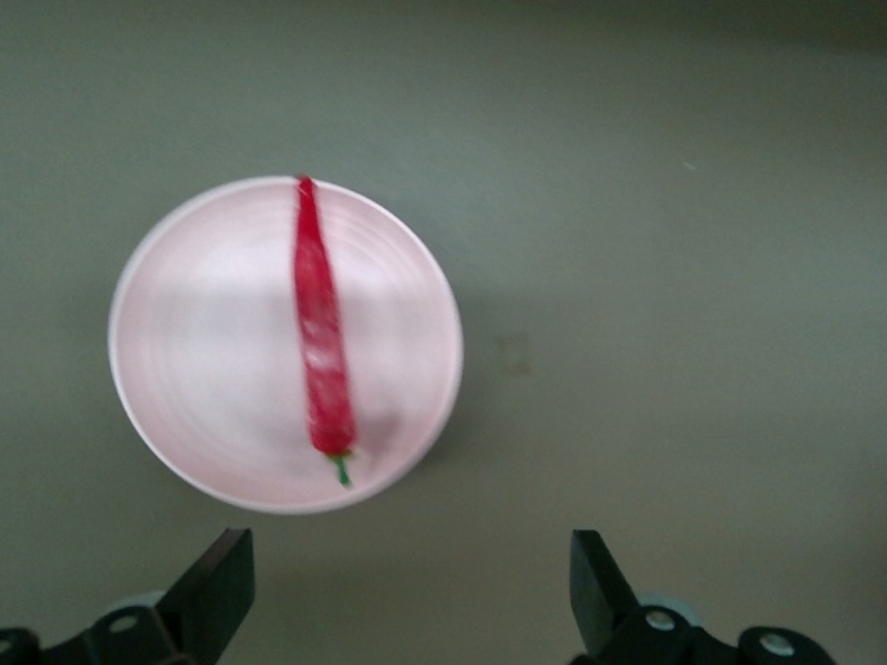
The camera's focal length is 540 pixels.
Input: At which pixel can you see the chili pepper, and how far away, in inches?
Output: (319, 334), 13 in
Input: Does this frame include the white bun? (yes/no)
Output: No
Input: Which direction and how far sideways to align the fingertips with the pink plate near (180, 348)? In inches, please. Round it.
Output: About 6 in to the left, I think.
